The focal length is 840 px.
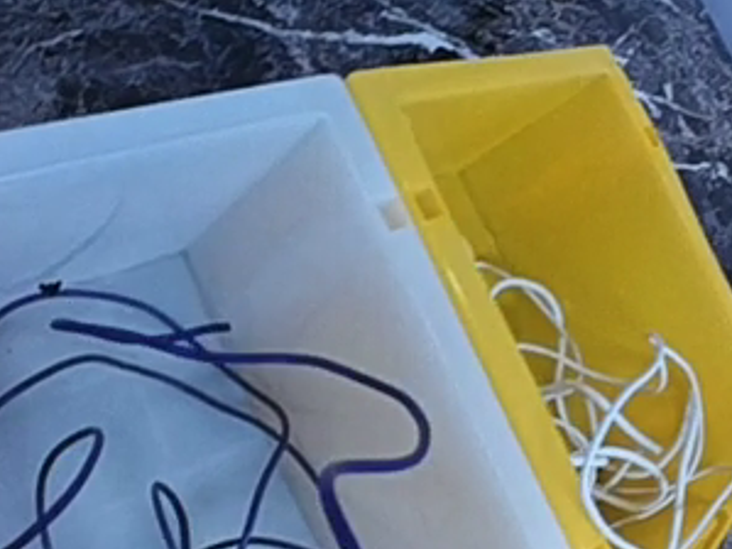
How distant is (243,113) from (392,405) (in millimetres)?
70

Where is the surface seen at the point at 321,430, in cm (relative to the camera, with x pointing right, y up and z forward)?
(-1.1, -3.8, 20.5)

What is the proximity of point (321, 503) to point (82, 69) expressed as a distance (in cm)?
14.3

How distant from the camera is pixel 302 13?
0.301 metres

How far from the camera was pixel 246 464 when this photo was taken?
0.722 ft

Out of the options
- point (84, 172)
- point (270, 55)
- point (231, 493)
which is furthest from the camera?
point (270, 55)

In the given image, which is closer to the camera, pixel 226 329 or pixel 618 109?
pixel 226 329

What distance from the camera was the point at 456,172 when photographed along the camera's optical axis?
1.009 ft

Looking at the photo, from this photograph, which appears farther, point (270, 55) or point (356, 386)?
point (270, 55)

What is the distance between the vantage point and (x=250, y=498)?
0.217m

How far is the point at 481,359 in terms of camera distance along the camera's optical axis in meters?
0.177

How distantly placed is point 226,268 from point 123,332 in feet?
0.105

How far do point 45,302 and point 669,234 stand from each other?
0.608 feet

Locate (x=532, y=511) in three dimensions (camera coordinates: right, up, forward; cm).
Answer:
(3.5, -5.0, 17.0)

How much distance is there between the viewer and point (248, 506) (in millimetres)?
216

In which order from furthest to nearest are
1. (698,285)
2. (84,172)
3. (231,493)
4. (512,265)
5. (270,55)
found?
(512,265) > (270,55) > (698,285) > (231,493) > (84,172)

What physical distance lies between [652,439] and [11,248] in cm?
19.2

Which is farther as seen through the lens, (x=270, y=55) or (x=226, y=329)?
(x=270, y=55)

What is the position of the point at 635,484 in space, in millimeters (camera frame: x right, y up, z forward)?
(84, -66, 250)

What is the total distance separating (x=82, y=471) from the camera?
0.194m

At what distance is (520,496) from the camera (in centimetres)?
17.0

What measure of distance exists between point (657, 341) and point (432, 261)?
0.096 meters

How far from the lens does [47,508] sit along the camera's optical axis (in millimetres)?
186
